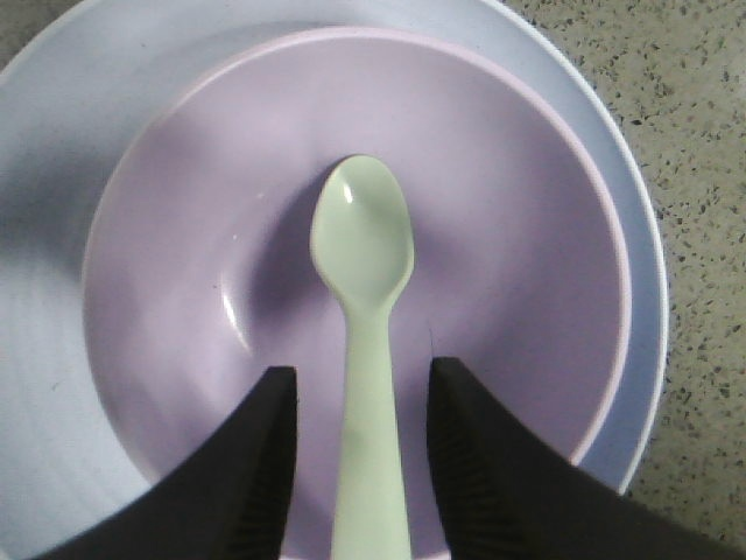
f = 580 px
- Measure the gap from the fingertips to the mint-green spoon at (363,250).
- about 2.8 inches
